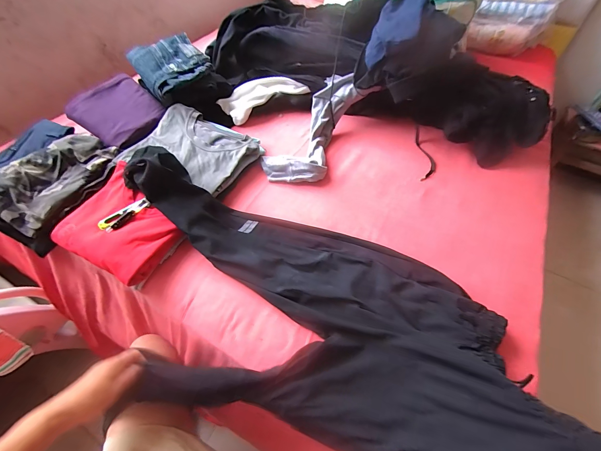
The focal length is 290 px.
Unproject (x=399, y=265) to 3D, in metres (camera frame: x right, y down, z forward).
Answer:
(0.207, 0.084, 0.612)

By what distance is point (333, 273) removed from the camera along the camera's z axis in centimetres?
58.8

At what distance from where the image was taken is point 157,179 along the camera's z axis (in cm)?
57.9

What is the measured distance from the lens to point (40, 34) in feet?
2.904

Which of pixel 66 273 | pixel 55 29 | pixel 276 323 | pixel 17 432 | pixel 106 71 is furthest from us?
pixel 106 71

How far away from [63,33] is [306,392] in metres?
1.263

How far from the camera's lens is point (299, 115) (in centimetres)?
91.7

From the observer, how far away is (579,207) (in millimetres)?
1592

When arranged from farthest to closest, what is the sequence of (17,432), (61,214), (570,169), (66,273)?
1. (570,169)
2. (66,273)
3. (61,214)
4. (17,432)

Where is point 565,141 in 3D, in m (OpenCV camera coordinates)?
(1.434, -0.457, 1.589)

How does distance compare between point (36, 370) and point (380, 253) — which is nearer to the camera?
point (380, 253)

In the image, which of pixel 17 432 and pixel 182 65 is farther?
pixel 182 65

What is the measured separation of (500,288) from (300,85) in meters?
0.761

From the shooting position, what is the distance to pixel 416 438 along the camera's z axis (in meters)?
0.413

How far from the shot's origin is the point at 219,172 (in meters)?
0.696

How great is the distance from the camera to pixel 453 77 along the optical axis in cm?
81.5

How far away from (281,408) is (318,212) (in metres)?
0.405

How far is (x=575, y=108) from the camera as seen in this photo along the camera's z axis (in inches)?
57.13

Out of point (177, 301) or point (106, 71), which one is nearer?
point (177, 301)

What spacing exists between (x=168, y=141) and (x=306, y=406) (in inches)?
26.21

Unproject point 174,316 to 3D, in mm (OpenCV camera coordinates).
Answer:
(-247, 178, 571)

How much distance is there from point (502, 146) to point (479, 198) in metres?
0.180

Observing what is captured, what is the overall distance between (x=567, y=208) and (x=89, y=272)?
2172 millimetres
